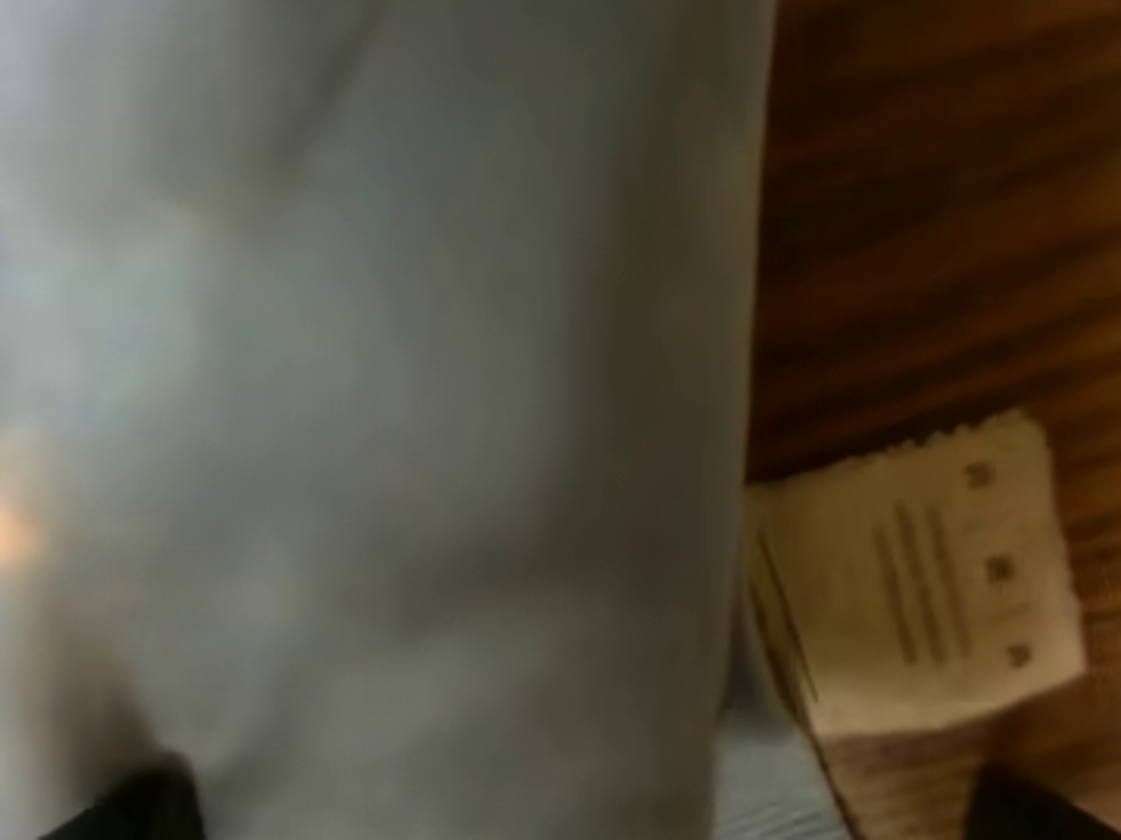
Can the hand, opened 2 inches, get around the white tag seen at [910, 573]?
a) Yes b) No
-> a
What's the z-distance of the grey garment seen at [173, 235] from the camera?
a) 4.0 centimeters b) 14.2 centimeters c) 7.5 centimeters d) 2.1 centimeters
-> c
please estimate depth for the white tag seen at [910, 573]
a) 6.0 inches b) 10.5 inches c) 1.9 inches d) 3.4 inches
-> d
